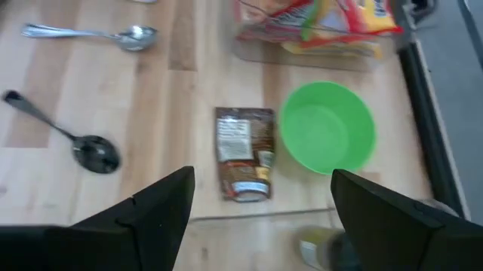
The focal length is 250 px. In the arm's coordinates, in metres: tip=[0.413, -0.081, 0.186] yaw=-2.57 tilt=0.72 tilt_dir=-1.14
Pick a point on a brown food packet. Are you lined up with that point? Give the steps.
Brown food packet: pixel (243, 153)
Where the gripper would land, going straight down: (230, 208)
Gap right in the picture: about 0.013 m
Gap up in the picture: about 0.065 m
Picture right, in the arm's axes = (cos(yaw), sin(yaw)) = (cos(-2.57), sin(-2.57)) = (-0.841, -0.541)
Picture up, in the arm's axes = (-sin(yaw), cos(yaw)) = (0.541, -0.841)
Move = gap right * picture right + gap up * picture up = 0.013 * (-0.841, -0.541) + 0.065 * (0.541, -0.841) = (0.024, -0.062) m
Target = tip + move = (0.413, -0.081) + (0.024, -0.062) = (0.437, -0.143) m
Length of the move = sqrt(0.024^2 + (-0.062)^2) = 0.066 m
Lined up (within 0.02 m)? 0.066 >= 0.02, so no
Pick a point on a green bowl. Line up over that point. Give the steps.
Green bowl: pixel (327, 126)
Where the gripper would land, going straight down: (230, 208)
Gap right in the picture: about 0.131 m
Gap up in the picture: about 0.111 m
Picture right, in the arm's axes = (cos(yaw), sin(yaw)) = (cos(-2.57), sin(-2.57)) = (-0.841, -0.541)
Picture up, in the arm's axes = (-sin(yaw), cos(yaw)) = (0.541, -0.841)
Move = gap right * picture right + gap up * picture up = 0.131 * (-0.841, -0.541) + 0.111 * (0.541, -0.841) = (-0.050, -0.164) m
Target = tip + move = (0.413, -0.081) + (-0.050, -0.164) = (0.363, -0.245) m
Length of the move = sqrt((-0.050)^2 + (-0.164)^2) = 0.171 m
Lined up before moving (within 0.02 m)? 0.171 >= 0.02, so no
